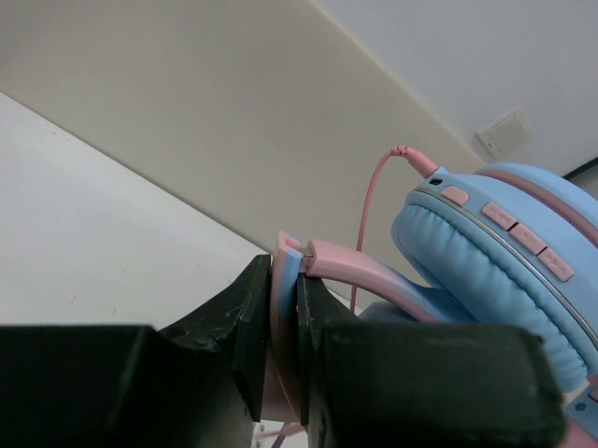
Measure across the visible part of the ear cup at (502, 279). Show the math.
Actual span ≈ 2.2 cm
Endpoints: (474, 315), (518, 261)
Span in the image = sqrt((518 - 474)^2 + (315 - 261)^2) = 70 px
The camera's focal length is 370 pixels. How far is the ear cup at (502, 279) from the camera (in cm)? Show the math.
Distance = focal length * actual span / span in the image = 370 * 2.2 / 70 = 11.6 cm
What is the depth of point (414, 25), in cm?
59.9
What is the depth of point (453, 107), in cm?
69.9
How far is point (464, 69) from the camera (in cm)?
64.8
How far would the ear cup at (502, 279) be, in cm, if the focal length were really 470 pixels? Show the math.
Distance = focal length * actual span / span in the image = 470 * 2.2 / 70 = 14.8 cm
